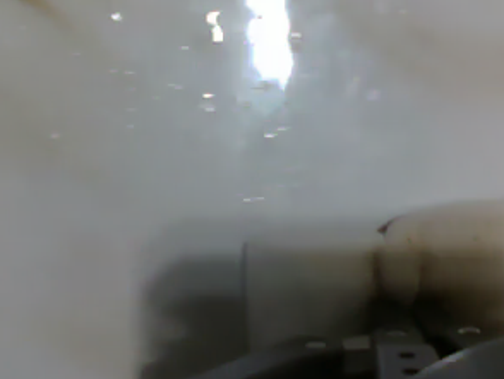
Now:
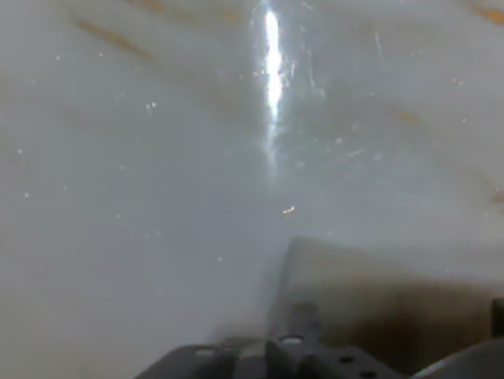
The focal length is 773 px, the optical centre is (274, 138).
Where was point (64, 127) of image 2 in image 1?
[191, 48]
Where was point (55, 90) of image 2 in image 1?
[184, 1]
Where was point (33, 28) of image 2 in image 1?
out of view
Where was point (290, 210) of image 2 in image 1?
[446, 171]
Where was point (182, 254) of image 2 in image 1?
[317, 211]
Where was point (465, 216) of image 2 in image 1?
out of view
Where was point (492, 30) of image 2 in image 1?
out of view
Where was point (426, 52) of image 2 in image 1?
out of view
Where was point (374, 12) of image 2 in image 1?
out of view
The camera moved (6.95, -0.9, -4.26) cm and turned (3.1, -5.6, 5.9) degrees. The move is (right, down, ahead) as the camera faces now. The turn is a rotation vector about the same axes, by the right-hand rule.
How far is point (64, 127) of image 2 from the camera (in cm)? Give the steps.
Match in image 1: (191, 48)
Lens distortion: small
With the camera's turn undone = (191, 48) rotated by (-3.1, 5.6, -5.9) degrees = (260, 96)
Shift in x = 260 - 64 = 196 px
Pixels from centre = 260 - 274 = -14 px
Depth = (focal length × move right - pixels from centre × move ahead) / shift = (773 × 6.95 - (-14) × (-4.26)) / 196 = (5372.35 - 59.64) / 196 = 5312.71 / 196 = 27.1 cm
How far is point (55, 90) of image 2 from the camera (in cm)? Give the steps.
Match in image 1: (184, 1)
Lens distortion: small
With the camera's turn undone = (184, 1) rotated by (-3.1, 5.6, -5.9) degrees = (249, 51)
Shift in x = 249 - 55 = 194 px
Pixels from centre = 249 - 274 = -25 px
Depth = (focal length × move right - pixels from centre × move ahead) / shift = (773 × 6.95 - (-25) × (-4.26)) / 194 = (5372.35 - 106.5) / 194 = 5265.85 / 194 = 27.1 cm
